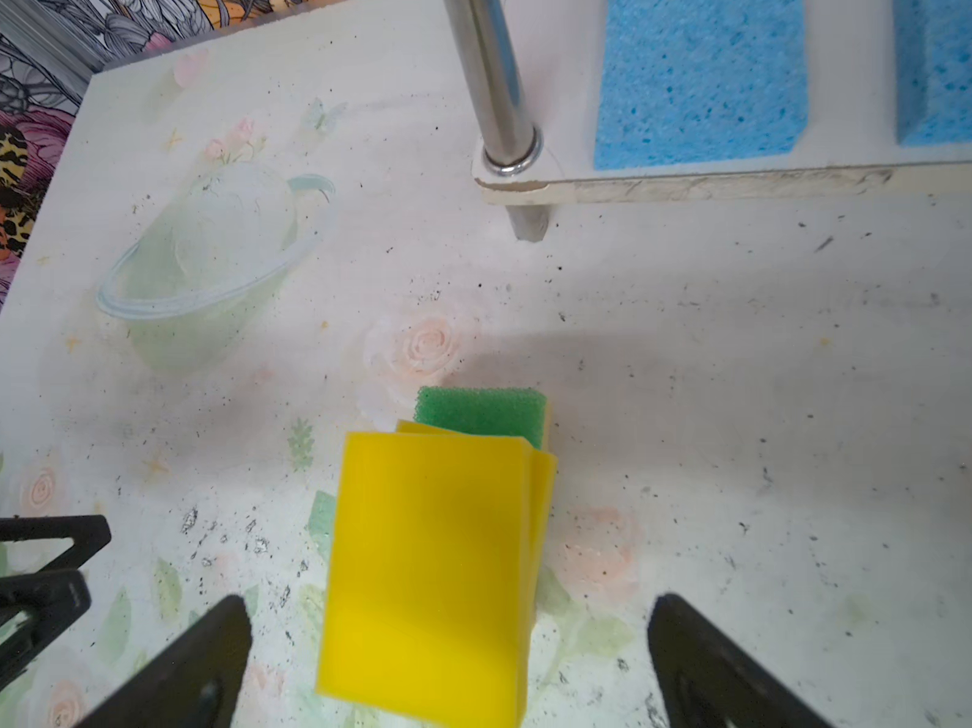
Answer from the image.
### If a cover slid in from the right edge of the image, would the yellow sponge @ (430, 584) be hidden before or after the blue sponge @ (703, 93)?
after

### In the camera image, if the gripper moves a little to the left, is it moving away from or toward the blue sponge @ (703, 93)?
away from

